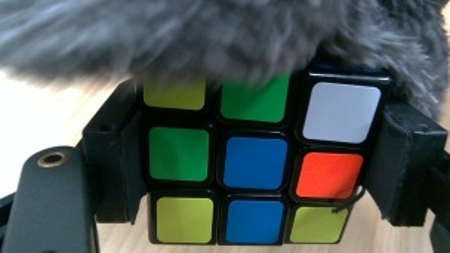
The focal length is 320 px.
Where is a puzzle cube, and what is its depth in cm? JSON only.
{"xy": [256, 163], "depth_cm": 8.3}
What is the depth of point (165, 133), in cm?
8.1
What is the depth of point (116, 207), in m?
0.074
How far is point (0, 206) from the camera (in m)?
0.065
